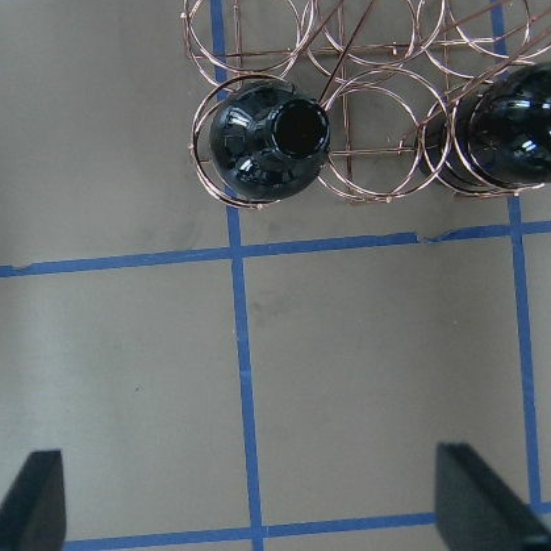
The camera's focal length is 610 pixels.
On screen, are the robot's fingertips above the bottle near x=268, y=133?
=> No.
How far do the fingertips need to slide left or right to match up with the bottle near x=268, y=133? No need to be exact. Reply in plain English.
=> Lining my fingers up with the bottle near x=268, y=133 takes a sideways move of 2 centimetres to the right.
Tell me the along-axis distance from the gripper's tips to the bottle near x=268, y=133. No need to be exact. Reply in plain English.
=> Ignoring sideways offset, the bottle near x=268, y=133 is ahead of the fingertips along the tool axis by 12 centimetres.
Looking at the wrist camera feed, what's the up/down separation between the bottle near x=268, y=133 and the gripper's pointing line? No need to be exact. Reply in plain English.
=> In the eye-in-hand camera, the up/down gap between the gripper's aim and the bottle near x=268, y=133 is 9 centimetres up.
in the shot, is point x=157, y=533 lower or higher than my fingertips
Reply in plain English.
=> Point x=157, y=533 is lower in the shot.
